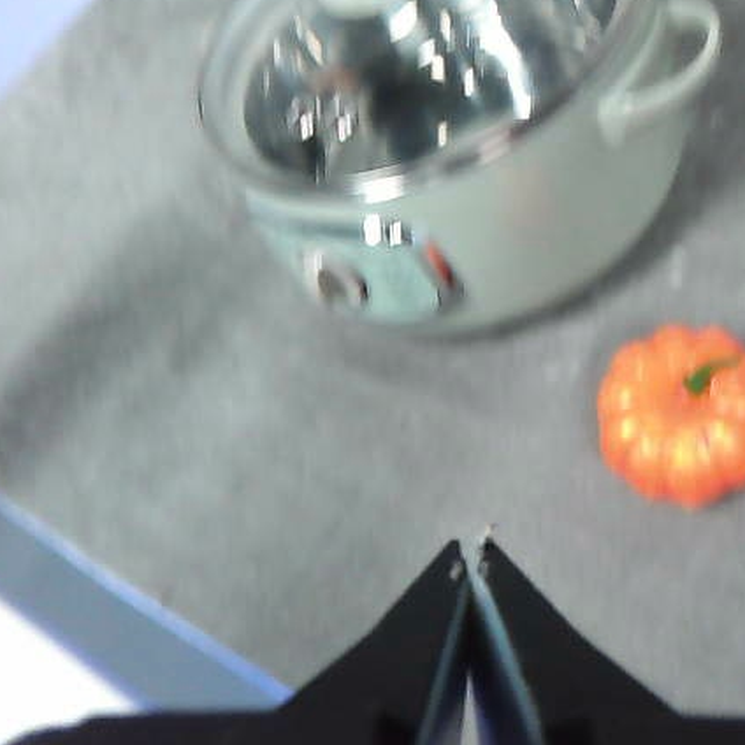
Along its own axes, the gripper should go toward the pot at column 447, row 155 by 0.9 cm left and 5.0 cm up.
To line up on the lid, the camera view shows the gripper should go up.
Measured sideways from the fingers, the position of the pumpkin is 9.5 cm right.
For alignment with the lid, the direction of travel is left.
For the fingertips to be even with the pumpkin, the arm must advance 20.1 cm.
Moving straight along its axis, the tool tip reaches the level of the pot after 24.0 cm.
